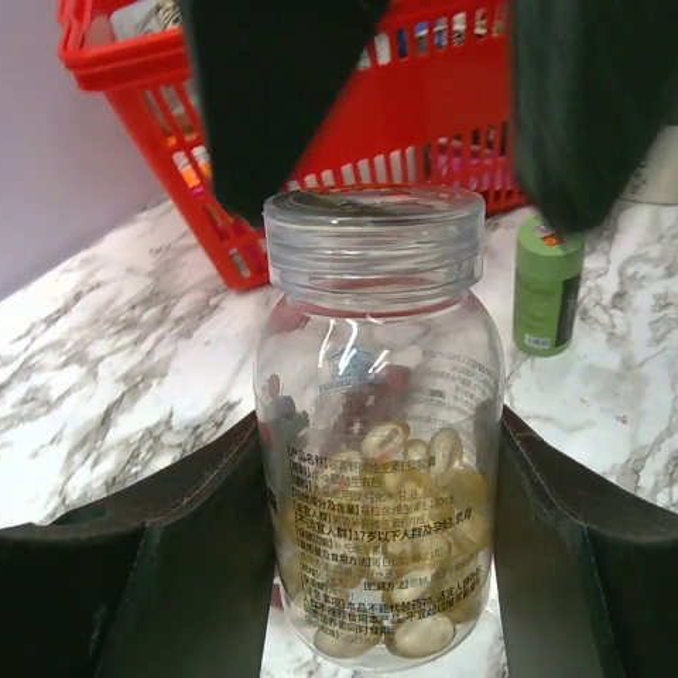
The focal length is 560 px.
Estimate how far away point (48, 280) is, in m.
0.597
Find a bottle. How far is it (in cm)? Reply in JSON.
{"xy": [551, 257], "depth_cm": 37.9}
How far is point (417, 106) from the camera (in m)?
0.459
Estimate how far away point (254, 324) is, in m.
0.516
